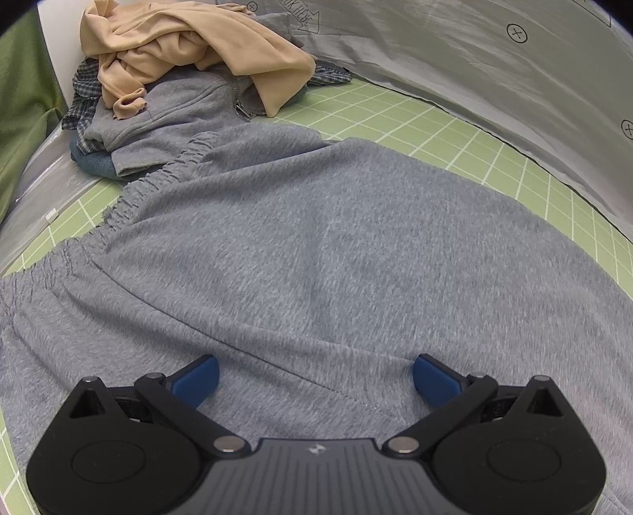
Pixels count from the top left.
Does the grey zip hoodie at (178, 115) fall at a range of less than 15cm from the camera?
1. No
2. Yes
1

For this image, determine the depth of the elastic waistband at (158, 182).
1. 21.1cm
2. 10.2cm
1

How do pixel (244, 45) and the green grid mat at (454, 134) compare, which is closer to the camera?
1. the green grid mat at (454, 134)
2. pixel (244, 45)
2

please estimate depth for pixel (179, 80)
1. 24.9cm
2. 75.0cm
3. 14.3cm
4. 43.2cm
1

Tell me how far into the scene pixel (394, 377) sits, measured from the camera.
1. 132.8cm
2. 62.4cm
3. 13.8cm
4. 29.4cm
3

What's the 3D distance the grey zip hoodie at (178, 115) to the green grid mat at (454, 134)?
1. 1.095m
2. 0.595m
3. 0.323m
3

